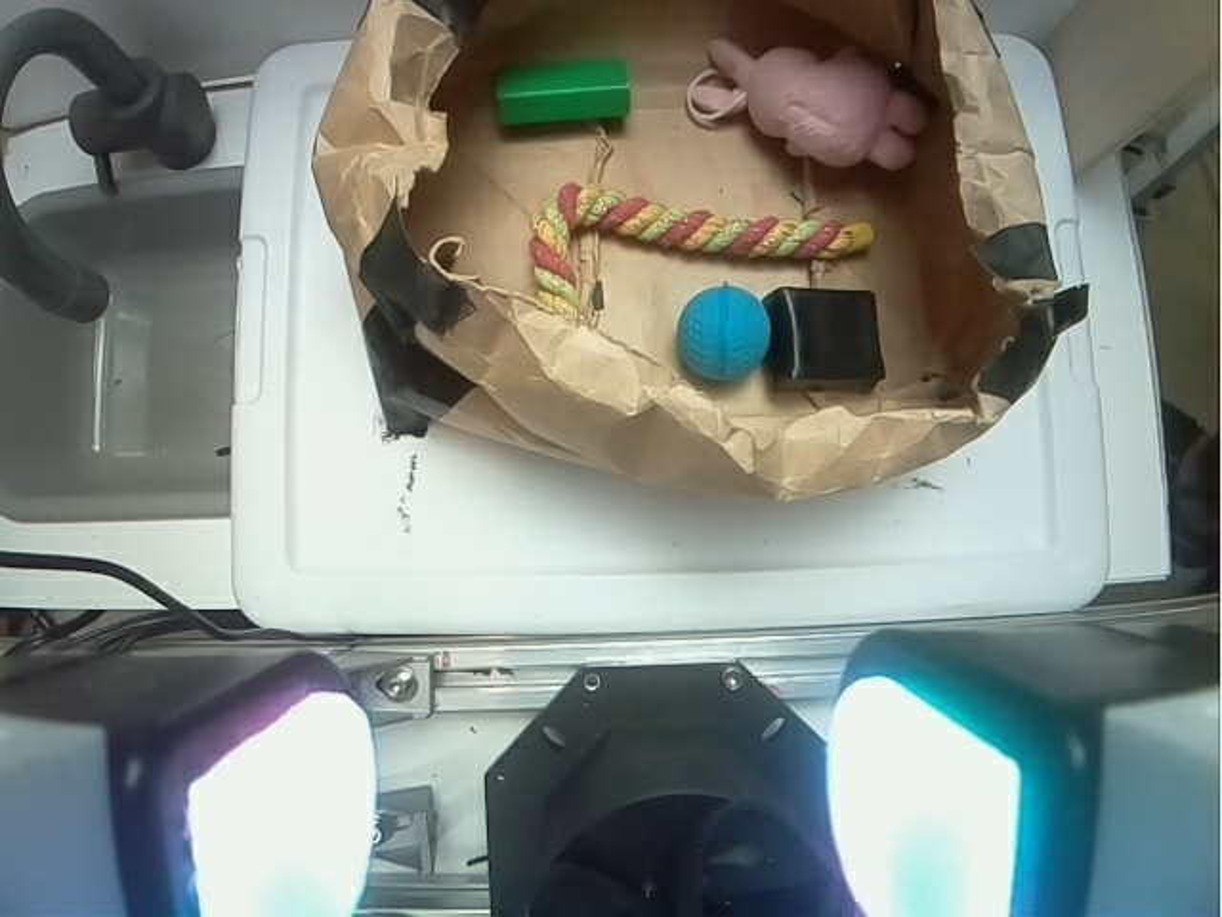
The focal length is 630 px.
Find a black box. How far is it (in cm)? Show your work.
Position in the image: (825, 335)
Edges: (770, 340), (879, 340)
Span in pixels = 879 − 770 = 109 px
Physical span ≈ 4.8 cm
Distance from the camera = focal length × physical span ÷ span in pixels = 630 × 4.8 ÷ 109 = 27.7 cm
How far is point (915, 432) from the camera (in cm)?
18.5
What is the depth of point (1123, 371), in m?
0.286
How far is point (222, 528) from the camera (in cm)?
29.2
